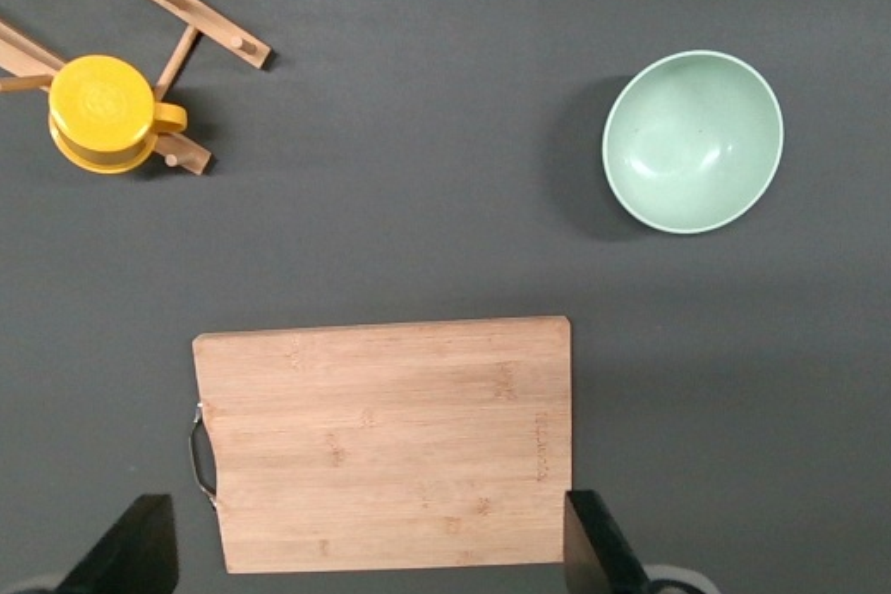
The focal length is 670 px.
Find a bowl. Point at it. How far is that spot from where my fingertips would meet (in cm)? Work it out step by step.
Where the fingertips would meet: at (371, 535), depth ~ 16.4 cm
Bowl: at (692, 134), depth ~ 53.7 cm
Forward = object depth - fingertip depth = 53.7 - 16.4 = 37.3 cm
Right of the fingertips ~ 23.7 cm
Down from the fingertips ~ -18.3 cm
Straight-line distance = sqrt(forward**2 + right**2 + down**2) = sqrt(37.3**2 + 23.7**2 + (-18.3)**2) = 47.8 cm
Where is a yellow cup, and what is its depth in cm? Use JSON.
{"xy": [109, 121], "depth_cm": 45.4}
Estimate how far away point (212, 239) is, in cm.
57.7
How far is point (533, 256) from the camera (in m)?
0.57
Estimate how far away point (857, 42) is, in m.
0.53
